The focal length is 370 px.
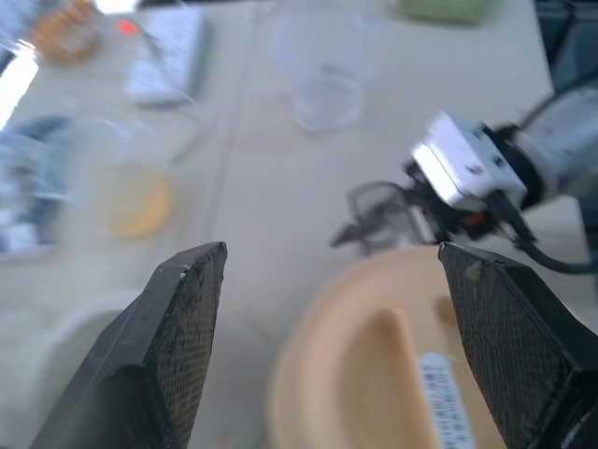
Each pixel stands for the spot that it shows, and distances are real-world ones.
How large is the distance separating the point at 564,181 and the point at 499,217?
6.6 cm

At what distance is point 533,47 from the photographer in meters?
0.455

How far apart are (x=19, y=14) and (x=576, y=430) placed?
32.58 inches

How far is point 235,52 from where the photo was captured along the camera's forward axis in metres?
0.543

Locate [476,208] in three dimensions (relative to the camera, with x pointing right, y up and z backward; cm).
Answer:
(11.3, 1.0, -22.9)

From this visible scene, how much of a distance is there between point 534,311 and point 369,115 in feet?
1.348

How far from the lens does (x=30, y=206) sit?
461 mm

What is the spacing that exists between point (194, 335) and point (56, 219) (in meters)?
0.479

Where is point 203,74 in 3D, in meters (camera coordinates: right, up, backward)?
(-0.134, 0.218, -0.533)

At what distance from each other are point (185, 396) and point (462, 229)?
0.757 ft

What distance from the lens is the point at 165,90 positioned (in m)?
0.494

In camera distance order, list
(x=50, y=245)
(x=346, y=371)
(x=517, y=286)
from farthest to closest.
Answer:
(x=50, y=245) > (x=346, y=371) > (x=517, y=286)

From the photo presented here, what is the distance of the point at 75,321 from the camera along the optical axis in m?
0.236

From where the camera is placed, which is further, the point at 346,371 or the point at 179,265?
the point at 346,371

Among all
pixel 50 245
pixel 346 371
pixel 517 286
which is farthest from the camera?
pixel 50 245

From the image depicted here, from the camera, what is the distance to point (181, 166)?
0.464m

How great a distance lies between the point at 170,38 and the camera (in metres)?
0.541

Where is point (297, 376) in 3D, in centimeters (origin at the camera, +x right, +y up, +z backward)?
(0.1, -8.2, -19.7)

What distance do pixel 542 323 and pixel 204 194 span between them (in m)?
0.411

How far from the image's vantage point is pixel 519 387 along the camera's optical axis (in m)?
0.067

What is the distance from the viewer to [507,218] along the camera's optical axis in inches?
8.15

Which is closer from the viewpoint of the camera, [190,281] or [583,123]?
[190,281]

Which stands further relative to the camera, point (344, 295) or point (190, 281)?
point (344, 295)
